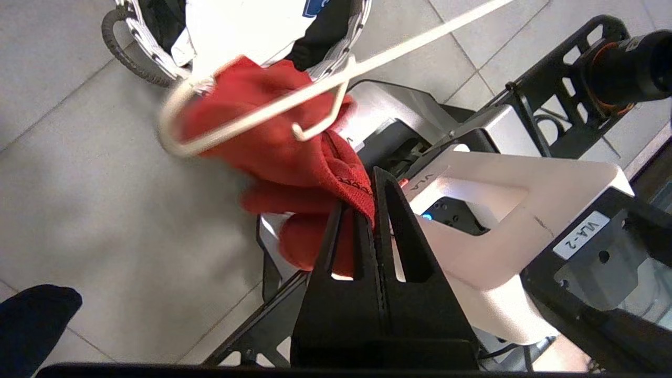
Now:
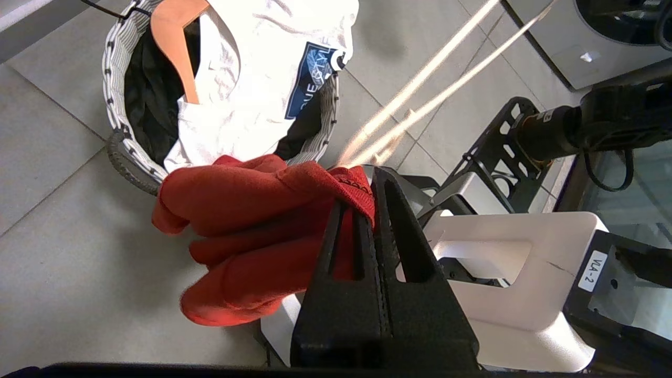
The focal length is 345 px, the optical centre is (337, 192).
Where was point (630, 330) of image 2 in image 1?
[594, 314]
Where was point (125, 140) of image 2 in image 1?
[128, 20]
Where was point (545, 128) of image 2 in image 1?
[623, 61]
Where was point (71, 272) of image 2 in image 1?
[109, 153]
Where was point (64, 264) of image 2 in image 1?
[103, 145]
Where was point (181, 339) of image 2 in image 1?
[201, 231]
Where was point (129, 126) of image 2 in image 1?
[136, 6]
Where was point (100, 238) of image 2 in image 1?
[134, 126]
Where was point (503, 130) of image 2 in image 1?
[568, 58]
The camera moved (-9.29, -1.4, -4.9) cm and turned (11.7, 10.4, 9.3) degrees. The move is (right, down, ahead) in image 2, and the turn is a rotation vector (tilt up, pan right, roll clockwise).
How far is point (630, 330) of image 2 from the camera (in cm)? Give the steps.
Same point in image 1: (594, 314)
Lens distortion: small
Without the rotation = (594, 314) rotated by (-11.7, -10.4, -9.3) degrees = (544, 342)
Parallax in x = 544 - 630 = -86 px
Pixels from centre = 544 - 337 = 207 px
Depth = (focal length · move right - pixels from centre · move ahead) / parallax = (345 · (-9.29) - 207 · (-4.9)) / (-86) = (-3205.05 - (-1014.3)) / (-86) = -2190.75 / (-86) = 25.5 cm
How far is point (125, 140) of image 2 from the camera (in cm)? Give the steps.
Same point in image 1: (128, 20)
Lens distortion: small
Without the rotation = (128, 20) rotated by (-11.7, -10.4, -9.3) degrees = (28, 125)
Parallax in x = 28 - 125 = -97 px
Pixels from centre = 28 - 337 = -309 px
Depth = (focal length · move right - pixels from centre · move ahead) / parallax = (345 · (-9.29) - (-309) · (-4.9)) / (-97) = (-3205.05 - 1514.1) / (-97) = -4719.15 / (-97) = 48.7 cm
